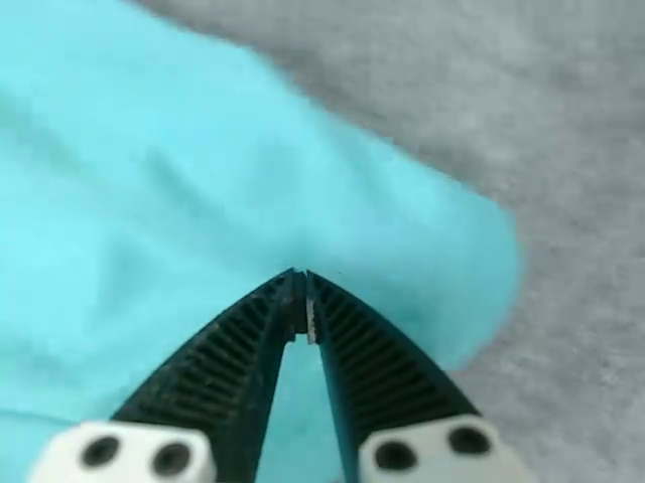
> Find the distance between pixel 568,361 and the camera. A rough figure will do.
About 16 cm.
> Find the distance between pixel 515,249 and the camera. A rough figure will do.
About 14 cm.
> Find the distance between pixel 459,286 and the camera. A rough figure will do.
About 15 cm.
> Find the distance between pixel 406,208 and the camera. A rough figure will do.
About 14 cm.
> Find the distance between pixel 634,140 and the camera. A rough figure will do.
About 14 cm.
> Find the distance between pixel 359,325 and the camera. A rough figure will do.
About 11 cm.
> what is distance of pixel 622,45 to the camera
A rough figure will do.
About 13 cm.
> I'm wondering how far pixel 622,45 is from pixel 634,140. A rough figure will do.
About 3 cm.
